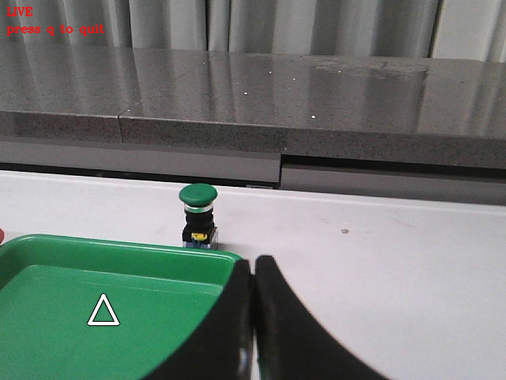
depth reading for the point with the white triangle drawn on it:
35.1 centimeters.
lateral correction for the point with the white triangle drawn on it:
13.6 centimeters left.
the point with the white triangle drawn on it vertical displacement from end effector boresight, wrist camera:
15.9 centimeters down.
